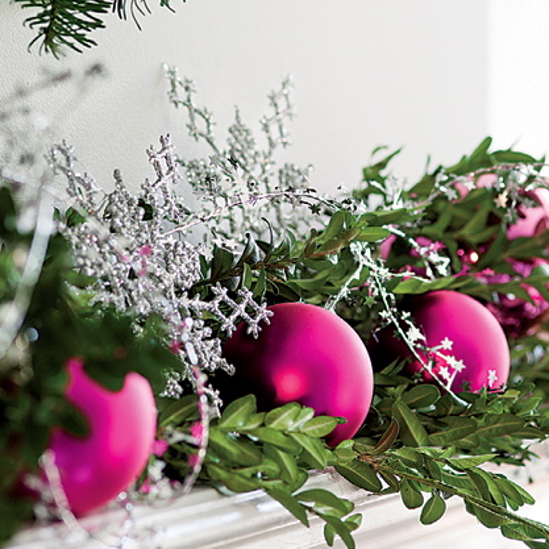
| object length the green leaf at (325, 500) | 29 millimeters. |
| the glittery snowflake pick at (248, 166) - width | 76 millimeters. |
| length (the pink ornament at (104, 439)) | 61 millimeters. |
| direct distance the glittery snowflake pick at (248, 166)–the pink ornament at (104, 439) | 319 millimeters. |
